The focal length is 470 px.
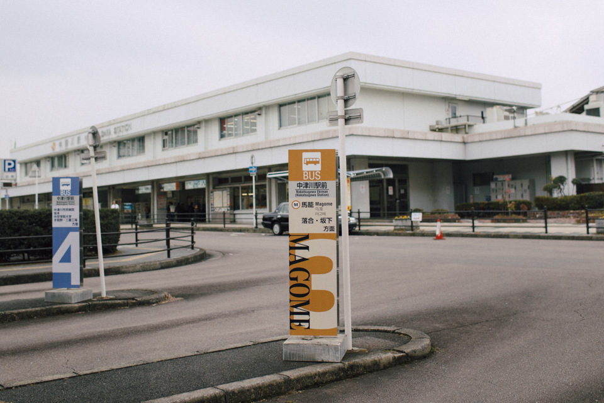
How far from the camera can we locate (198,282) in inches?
415

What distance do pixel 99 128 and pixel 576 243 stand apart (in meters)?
45.5

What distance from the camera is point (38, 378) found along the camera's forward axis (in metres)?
4.39

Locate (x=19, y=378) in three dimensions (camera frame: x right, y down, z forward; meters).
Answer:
(-2.73, 1.72, 4.55)

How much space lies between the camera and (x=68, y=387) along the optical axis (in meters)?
4.14

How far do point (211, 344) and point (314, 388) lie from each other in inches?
70.1

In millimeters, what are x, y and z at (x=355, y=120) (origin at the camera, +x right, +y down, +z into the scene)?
(570, -857, 4980)

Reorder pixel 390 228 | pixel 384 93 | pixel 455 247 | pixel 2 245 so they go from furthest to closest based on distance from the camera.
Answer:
pixel 384 93
pixel 390 228
pixel 455 247
pixel 2 245

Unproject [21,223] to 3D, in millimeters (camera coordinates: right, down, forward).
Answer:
(-7963, 635, 13344)

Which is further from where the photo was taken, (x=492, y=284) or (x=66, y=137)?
(x=66, y=137)

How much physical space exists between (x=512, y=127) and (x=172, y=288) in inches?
1137

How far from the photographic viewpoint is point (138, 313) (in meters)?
7.57

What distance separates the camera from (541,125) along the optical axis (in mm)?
29516

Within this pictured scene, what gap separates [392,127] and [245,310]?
25.4 m

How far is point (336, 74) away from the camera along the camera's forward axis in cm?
503

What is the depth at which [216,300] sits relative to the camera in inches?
335

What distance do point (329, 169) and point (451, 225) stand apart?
2172 cm

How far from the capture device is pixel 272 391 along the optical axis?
4.04 m

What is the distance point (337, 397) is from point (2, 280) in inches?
391

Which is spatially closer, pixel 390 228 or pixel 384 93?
pixel 390 228

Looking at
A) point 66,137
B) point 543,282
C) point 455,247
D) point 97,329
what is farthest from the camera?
point 66,137

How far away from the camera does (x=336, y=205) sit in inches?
189

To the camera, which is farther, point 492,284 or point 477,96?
point 477,96
